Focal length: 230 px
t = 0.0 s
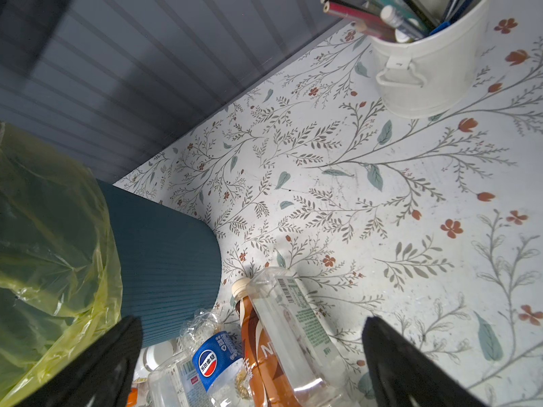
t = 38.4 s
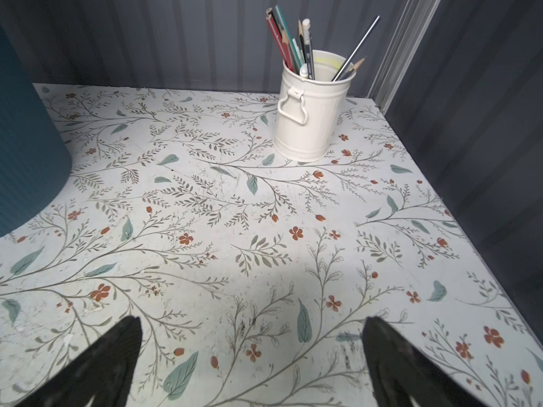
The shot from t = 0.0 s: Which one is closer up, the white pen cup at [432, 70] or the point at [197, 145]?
Comparing the white pen cup at [432, 70] and the point at [197, 145], the smaller distance from the camera belongs to the white pen cup at [432, 70].

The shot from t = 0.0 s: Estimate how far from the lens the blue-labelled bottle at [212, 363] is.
The z-distance from the camera to the blue-labelled bottle at [212, 363] is 0.287 m.

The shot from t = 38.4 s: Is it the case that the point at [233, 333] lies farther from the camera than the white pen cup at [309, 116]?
no

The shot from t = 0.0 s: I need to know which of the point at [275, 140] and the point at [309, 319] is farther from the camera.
Of the pair the point at [275, 140] and the point at [309, 319], the one farther out is the point at [275, 140].

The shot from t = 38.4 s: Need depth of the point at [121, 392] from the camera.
Looking through the camera, the point at [121, 392] is about 0.078 m away.

